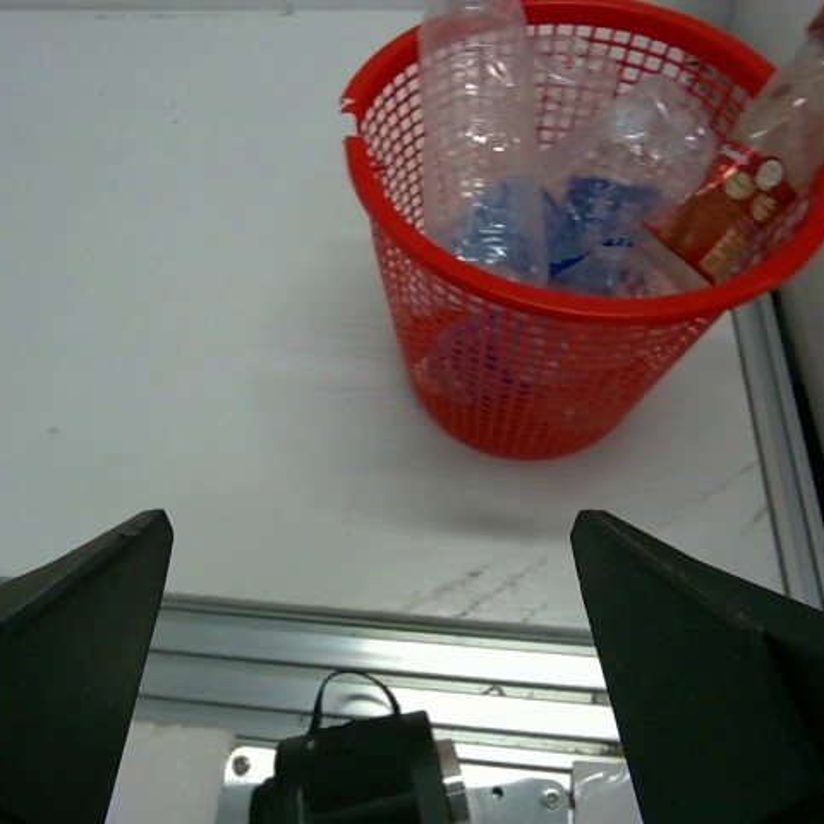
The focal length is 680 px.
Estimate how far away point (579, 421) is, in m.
0.433
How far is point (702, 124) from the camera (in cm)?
35.7
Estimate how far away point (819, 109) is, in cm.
30.0
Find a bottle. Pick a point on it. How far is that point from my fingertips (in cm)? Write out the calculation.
Where the fingertips would meet: at (368, 523), depth ≈ 14.9 cm
Bottle: at (778, 145), depth ≈ 30.2 cm
Ahead = object depth - fingertip depth = 30.2 - 14.9 = 15.3 cm
Right of the fingertips ≈ 18.3 cm
Down from the fingertips ≈ -14.6 cm
Straight-line distance = sqrt(ahead^2 + right^2 + down^2) = sqrt(15.3^2 + 18.3^2 + (-14.6)^2) = 28.0 cm
